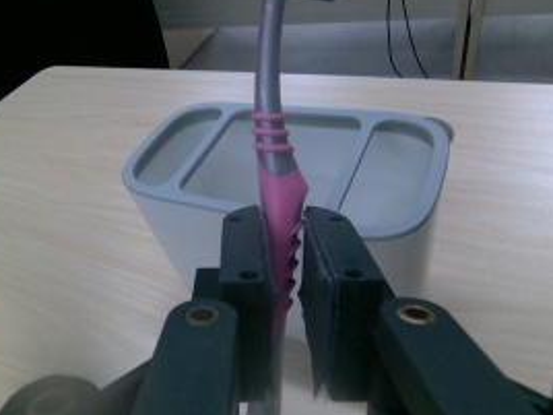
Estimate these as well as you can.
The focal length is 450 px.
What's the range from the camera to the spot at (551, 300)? About 26.2 cm
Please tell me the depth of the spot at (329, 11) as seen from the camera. About 154.1 cm
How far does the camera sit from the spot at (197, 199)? About 20.1 cm
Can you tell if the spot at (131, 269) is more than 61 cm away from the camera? No
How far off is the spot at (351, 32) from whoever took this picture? About 184.0 cm
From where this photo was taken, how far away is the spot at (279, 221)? About 10.1 cm
